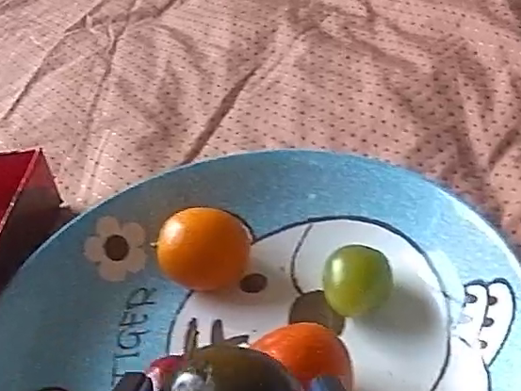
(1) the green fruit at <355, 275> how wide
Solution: Best guess: 2.7cm.
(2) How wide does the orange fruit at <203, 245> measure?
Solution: 3.8cm
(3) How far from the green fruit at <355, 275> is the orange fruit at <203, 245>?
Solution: Estimated: 6.1cm.
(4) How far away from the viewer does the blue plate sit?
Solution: The blue plate sits about 24.3cm away.
